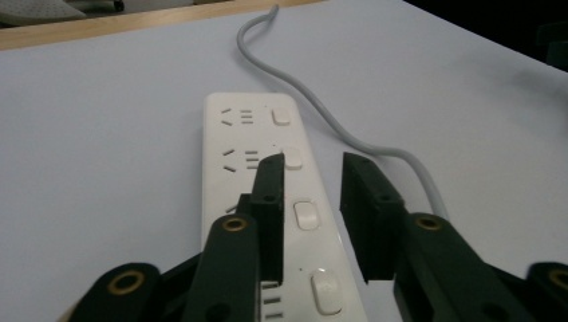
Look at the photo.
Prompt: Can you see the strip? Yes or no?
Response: Yes

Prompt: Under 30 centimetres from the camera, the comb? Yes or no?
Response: I don't see the comb anywhere in the frame.

